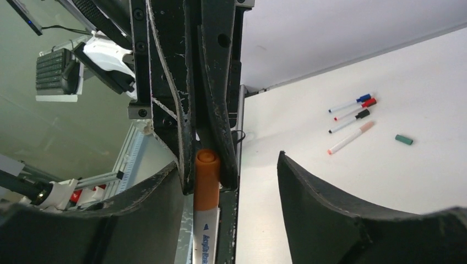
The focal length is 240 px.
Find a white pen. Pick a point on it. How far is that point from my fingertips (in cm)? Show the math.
Where the fingertips would meet: pixel (232, 159), depth ≈ 14.9 cm
White pen: pixel (207, 234), depth ≈ 12.0 cm
Forward = object depth - fingertip depth = 12.0 - 14.9 = -2.9 cm
Right of the fingertips ≈ -1.2 cm
Down from the fingertips ≈ 3.5 cm
Total distance = sqrt(forward^2 + right^2 + down^2) = sqrt((-2.9)^2 + (-1.2)^2 + 3.5^2) = 4.7 cm
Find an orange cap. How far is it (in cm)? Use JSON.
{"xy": [207, 179], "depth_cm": 10.5}
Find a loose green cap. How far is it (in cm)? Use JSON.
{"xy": [403, 139], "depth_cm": 49.8}
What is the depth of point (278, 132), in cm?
67.5
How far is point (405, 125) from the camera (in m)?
0.519
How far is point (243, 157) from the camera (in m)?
0.687
